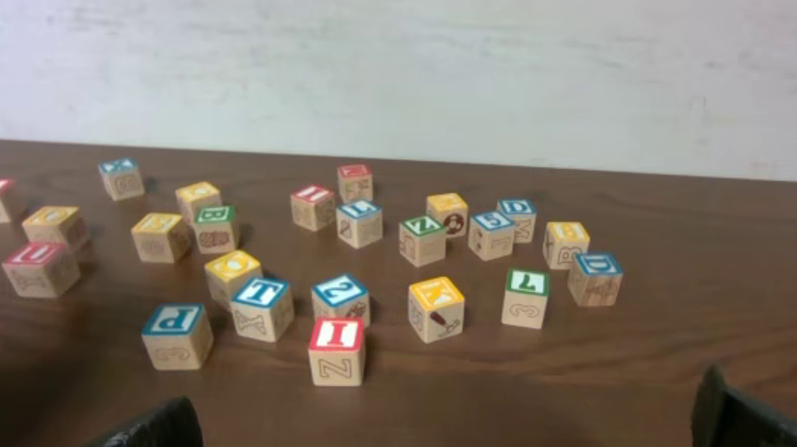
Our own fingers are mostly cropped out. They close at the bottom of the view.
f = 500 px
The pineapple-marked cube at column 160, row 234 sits 373 millimetres from the gripper's fingertips.
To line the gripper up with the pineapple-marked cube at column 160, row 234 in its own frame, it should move 224 millimetres left and 74 millimetres down.
